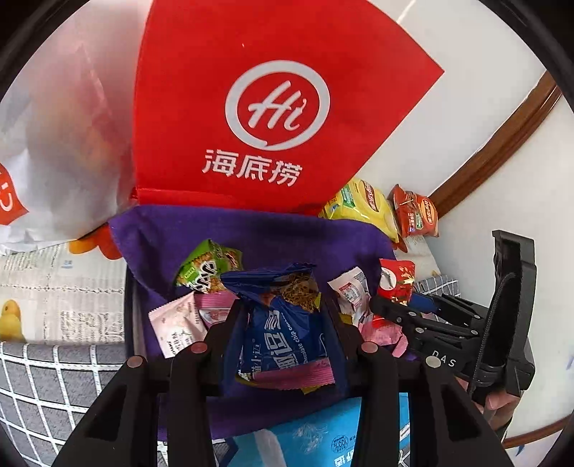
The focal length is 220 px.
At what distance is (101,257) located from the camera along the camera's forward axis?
0.17 m

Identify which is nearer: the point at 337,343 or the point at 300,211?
the point at 337,343

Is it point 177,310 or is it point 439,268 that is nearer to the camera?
point 177,310

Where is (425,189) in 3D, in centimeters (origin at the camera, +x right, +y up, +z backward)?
(39.8, 16.6, -50.3)

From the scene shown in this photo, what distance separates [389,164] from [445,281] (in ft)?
1.00

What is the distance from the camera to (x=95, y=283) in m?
0.16

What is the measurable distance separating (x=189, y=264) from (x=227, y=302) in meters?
0.04

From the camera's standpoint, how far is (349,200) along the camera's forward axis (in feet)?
1.04

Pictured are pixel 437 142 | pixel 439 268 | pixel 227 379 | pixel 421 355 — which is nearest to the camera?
pixel 227 379

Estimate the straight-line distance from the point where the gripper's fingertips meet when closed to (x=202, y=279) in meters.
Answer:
0.08

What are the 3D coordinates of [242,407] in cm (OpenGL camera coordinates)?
(-3.3, -13.2, -14.8)

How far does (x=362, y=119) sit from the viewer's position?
0.535ft

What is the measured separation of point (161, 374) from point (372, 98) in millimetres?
226

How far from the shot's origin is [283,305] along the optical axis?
0.11 meters

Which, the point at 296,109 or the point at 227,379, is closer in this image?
the point at 227,379

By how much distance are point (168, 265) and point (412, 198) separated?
0.50 meters

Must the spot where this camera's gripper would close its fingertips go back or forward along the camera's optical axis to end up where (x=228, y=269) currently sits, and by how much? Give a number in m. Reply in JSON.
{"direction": "forward", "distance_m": 0.047}

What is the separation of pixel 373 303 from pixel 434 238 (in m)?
0.54

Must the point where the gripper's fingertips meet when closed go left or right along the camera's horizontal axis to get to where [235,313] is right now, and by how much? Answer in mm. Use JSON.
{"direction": "left", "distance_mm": 23}

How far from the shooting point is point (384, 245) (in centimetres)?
31.2

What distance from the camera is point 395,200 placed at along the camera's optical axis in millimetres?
456

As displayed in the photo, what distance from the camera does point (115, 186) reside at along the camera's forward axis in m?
0.17

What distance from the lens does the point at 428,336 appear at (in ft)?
0.40

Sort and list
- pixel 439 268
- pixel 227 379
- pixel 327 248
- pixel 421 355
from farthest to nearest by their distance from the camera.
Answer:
pixel 439 268 → pixel 327 248 → pixel 421 355 → pixel 227 379

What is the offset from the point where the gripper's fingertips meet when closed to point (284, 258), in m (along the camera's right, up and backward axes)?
(0.003, 0.024, -0.130)

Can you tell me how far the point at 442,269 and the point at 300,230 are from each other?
0.54 m

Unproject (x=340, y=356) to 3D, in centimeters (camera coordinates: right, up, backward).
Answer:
(2.2, -4.2, -7.7)
